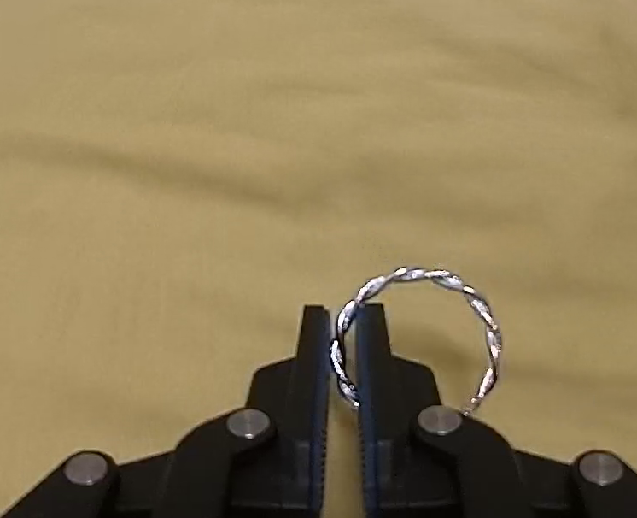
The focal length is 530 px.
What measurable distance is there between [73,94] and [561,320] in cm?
19.9

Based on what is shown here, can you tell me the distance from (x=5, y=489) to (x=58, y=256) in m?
0.080

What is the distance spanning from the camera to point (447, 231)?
0.505ft

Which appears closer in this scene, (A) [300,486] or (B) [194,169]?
(A) [300,486]

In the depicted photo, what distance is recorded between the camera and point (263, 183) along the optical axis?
6.55 inches

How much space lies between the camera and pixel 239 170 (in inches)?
6.64

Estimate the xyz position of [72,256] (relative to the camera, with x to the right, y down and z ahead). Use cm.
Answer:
(-8.2, 0.1, 16.1)

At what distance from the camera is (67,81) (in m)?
0.197

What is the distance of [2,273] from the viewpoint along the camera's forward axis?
0.161 metres

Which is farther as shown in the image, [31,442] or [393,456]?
[31,442]

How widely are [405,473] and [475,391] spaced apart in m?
0.069

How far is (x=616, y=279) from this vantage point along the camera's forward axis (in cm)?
14.2

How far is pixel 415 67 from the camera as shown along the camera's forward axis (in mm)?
180

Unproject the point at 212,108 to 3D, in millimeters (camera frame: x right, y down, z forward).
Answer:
(-39, -53, 181)

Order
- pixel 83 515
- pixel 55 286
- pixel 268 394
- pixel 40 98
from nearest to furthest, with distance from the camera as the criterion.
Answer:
pixel 83 515 < pixel 268 394 < pixel 55 286 < pixel 40 98

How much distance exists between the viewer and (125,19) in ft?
0.694

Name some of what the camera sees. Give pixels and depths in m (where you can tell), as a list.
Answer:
- twisted silver bracelet (470, 316)
- yellow bedspread (94, 138): 0.181 m
